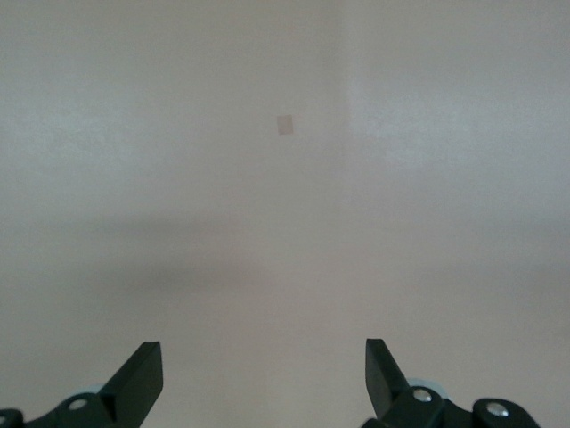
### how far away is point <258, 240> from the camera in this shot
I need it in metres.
0.572 metres.

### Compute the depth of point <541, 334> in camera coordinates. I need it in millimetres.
601 millimetres.

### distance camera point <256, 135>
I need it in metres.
0.545 metres.

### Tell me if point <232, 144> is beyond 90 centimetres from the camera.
No.

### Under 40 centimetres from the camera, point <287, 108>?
No.

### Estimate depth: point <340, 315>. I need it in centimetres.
59.4 centimetres.

